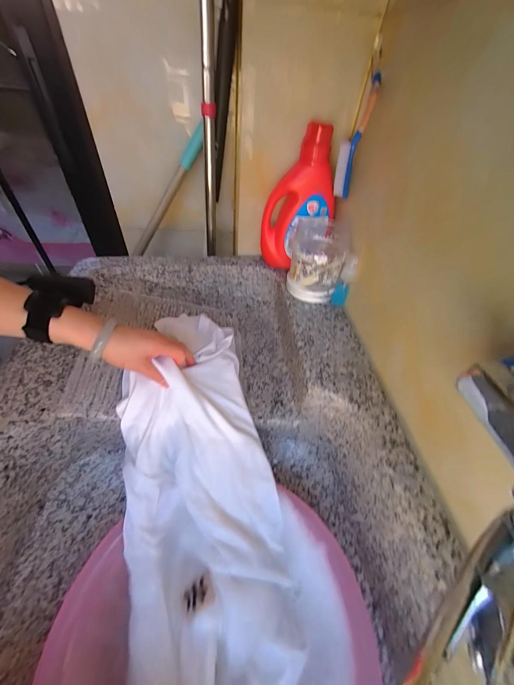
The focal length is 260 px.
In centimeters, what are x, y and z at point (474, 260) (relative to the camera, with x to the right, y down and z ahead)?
(51.4, -19.5, 62.1)

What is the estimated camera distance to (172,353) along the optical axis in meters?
0.370

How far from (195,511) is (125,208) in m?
1.108

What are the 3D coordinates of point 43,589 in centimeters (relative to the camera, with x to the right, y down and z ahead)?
(-28.3, 32.7, 34.8)

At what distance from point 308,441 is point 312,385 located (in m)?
0.151

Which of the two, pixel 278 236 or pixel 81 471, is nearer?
pixel 81 471

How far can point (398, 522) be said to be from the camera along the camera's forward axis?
28.4 centimetres

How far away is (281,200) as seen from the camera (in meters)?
0.491

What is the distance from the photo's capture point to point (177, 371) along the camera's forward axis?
1.236ft

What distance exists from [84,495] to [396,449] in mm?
470

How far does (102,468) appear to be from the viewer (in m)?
0.442

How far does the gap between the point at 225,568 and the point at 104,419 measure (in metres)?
0.251

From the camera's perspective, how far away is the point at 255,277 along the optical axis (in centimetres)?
59.9

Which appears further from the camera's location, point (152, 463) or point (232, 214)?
point (232, 214)

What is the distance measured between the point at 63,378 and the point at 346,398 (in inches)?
15.98

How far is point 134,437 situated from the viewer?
14.35 inches

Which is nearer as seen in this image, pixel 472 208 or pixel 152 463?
pixel 152 463

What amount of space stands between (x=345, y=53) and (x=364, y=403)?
70.7 cm

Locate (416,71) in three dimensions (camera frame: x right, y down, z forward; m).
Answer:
(0.237, -0.402, 0.389)

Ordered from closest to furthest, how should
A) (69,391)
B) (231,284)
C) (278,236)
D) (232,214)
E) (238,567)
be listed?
(238,567) → (69,391) → (278,236) → (231,284) → (232,214)

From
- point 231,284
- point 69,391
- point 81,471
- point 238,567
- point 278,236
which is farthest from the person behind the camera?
point 231,284

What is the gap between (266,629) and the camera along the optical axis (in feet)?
0.958

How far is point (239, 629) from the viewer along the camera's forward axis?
288 millimetres
